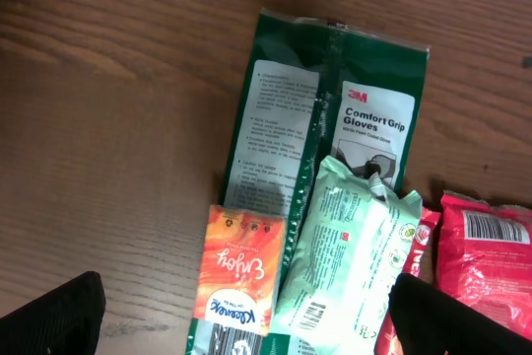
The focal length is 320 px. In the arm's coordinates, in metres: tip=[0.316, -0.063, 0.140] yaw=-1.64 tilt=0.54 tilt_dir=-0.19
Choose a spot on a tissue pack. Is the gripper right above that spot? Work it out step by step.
Tissue pack: at (241, 266)
Going straight down, the gripper lands at: (231, 244)
Gap right in the image ~ 0.007 m
Gap up in the image ~ -0.015 m
Image right, in the arm's axes = (cos(yaw), sin(yaw)) = (cos(-1.64), sin(-1.64)) = (-0.069, -0.998)
Image up, in the arm's axes = (-sin(yaw), cos(yaw)) = (0.998, -0.069)
Move = gap right * image right + gap up * image up = 0.007 * (-0.069, -0.998) + (-0.015) * (0.998, -0.069) = (-0.015, -0.006) m
Target = tip + move = (0.316, -0.063) + (-0.015, -0.006) = (0.301, -0.069) m
Distance to move = sqrt((-0.015)**2 + (-0.006)**2) = 0.016 m
Lined up (within 0.02 m)? 0.016 < 0.02, so yes
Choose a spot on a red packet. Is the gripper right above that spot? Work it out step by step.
Red packet: at (498, 257)
Going straight down, the gripper lands at: (231, 244)
Gap right in the image ~ 0.181 m
Gap up in the image ~ -0.010 m
Image right, in the arm's axes = (cos(yaw), sin(yaw)) = (cos(-1.64), sin(-1.64)) = (-0.069, -0.998)
Image up, in the arm's axes = (-sin(yaw), cos(yaw)) = (0.998, -0.069)
Move = gap right * image right + gap up * image up = 0.181 * (-0.069, -0.998) + (-0.010) * (0.998, -0.069) = (-0.022, -0.180) m
Target = tip + move = (0.316, -0.063) + (-0.022, -0.180) = (0.294, -0.243) m
Distance to move = sqrt((-0.022)**2 + (-0.180)**2) = 0.181 m
Lined up (within 0.02 m)? 0.181 >= 0.02, so no
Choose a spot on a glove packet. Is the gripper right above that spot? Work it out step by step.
Glove packet: at (331, 108)
Going straight down, the gripper lands at: (231, 244)
Gap right in the image ~ 0.075 m
Gap up in the image ~ 0.097 m
Image right, in the arm's axes = (cos(yaw), sin(yaw)) = (cos(-1.64), sin(-1.64)) = (-0.069, -0.998)
Image up, in the arm's axes = (-sin(yaw), cos(yaw)) = (0.998, -0.069)
Move = gap right * image right + gap up * image up = 0.075 * (-0.069, -0.998) + 0.097 * (0.998, -0.069) = (0.092, -0.082) m
Target = tip + move = (0.316, -0.063) + (0.092, -0.082) = (0.408, -0.145) m
Distance to move = sqrt(0.092**2 + (-0.082)**2) = 0.123 m
Lined up (within 0.02 m)? 0.123 >= 0.02, so no
